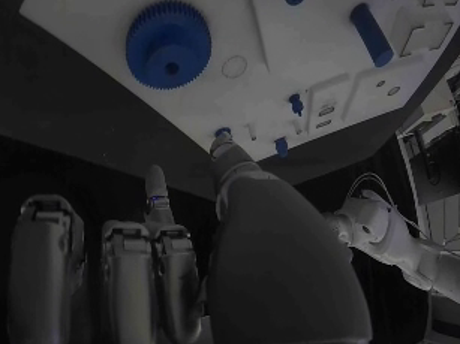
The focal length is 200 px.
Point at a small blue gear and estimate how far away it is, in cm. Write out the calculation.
Position in the image: (170, 42)
Opposite edges: (168, 0), (168, 88)
Span in pixels = 88 − 0 = 88 px
Actual span ≈ 5.1 cm
Depth = focal length × actual span / span in pixels = 200 × 5.1 / 88 = 11.6 cm
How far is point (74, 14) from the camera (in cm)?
8.5
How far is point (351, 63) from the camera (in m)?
0.17
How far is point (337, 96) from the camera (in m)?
0.21
